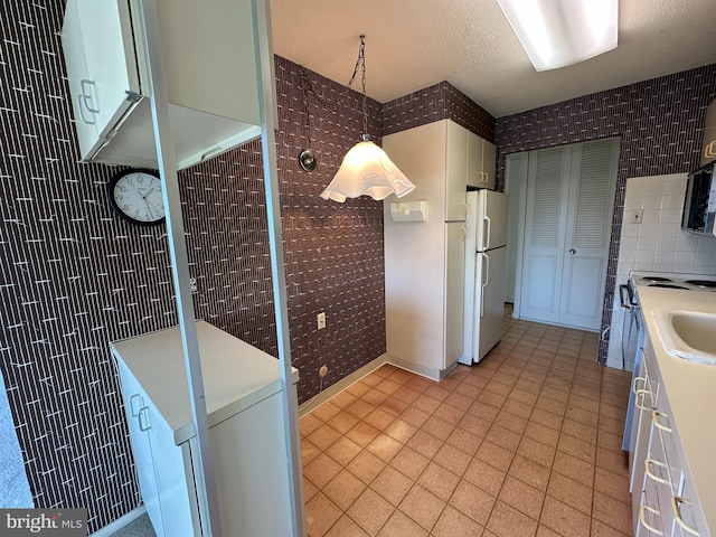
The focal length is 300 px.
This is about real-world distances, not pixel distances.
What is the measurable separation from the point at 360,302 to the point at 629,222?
2.36 metres

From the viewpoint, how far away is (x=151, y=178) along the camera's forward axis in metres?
1.43

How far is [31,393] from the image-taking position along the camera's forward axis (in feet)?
3.92

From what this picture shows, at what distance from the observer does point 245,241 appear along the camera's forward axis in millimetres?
1788

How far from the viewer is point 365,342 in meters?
2.73

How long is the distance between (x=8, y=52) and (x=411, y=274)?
2493mm

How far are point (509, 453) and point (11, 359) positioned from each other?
243cm

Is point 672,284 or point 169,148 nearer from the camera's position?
point 169,148

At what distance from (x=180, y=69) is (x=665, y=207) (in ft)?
10.8

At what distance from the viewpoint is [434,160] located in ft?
7.82

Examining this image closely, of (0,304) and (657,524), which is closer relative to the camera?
(657,524)

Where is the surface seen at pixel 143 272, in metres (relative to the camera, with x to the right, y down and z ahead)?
(-1.01, 0.02, 1.43)

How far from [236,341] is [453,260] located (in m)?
1.86

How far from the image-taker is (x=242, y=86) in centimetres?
80

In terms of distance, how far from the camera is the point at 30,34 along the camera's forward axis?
3.66 ft

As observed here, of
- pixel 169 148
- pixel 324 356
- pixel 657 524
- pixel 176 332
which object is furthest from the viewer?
pixel 324 356

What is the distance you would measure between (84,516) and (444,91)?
3.20 metres

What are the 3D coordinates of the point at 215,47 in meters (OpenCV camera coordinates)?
(-0.35, -0.55, 0.75)

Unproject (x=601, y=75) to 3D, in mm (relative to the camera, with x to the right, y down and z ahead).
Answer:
(1799, -1427, 2242)

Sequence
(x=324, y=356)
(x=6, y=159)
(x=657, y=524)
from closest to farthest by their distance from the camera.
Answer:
(x=657, y=524)
(x=6, y=159)
(x=324, y=356)

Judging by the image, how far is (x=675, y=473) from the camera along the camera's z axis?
0.71m

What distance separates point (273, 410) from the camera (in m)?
1.02
